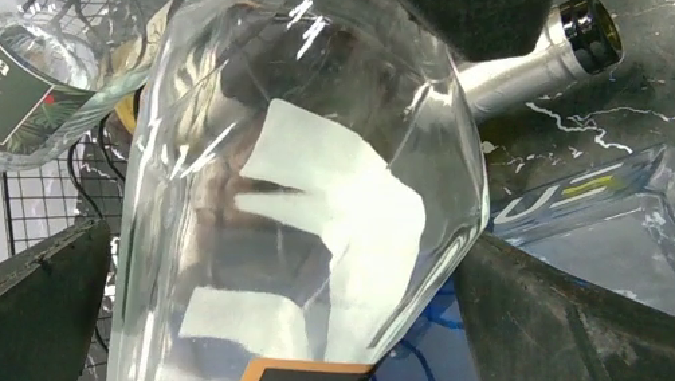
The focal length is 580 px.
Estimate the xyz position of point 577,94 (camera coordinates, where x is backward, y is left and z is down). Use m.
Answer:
(-0.268, -0.107, -0.043)

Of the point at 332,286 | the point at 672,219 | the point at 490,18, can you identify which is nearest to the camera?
the point at 490,18

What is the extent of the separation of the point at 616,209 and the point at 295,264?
11.7 centimetres

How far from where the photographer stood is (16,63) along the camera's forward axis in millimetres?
226

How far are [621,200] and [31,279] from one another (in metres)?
0.160

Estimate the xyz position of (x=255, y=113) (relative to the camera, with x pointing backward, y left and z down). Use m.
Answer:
(-0.094, 0.014, -0.013)

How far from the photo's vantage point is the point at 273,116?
0.308 feet

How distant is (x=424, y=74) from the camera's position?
0.337 feet

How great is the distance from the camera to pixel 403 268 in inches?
4.18

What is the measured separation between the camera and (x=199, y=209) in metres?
0.099

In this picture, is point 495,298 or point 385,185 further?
point 495,298

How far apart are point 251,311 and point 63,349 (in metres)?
0.042

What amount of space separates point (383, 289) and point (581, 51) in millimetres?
145

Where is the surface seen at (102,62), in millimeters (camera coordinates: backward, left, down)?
(-231, 98, -53)

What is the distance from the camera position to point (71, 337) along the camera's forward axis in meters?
0.121

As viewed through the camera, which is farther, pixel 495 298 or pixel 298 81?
pixel 495 298

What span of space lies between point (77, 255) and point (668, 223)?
0.523 ft

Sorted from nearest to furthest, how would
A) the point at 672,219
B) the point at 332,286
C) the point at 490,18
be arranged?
the point at 490,18 < the point at 332,286 < the point at 672,219

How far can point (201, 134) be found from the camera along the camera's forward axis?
0.097 metres

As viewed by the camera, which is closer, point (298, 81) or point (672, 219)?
point (298, 81)

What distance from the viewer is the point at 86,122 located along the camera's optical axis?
274 mm

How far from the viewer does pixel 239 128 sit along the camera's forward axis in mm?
94

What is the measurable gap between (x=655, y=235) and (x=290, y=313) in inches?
4.64
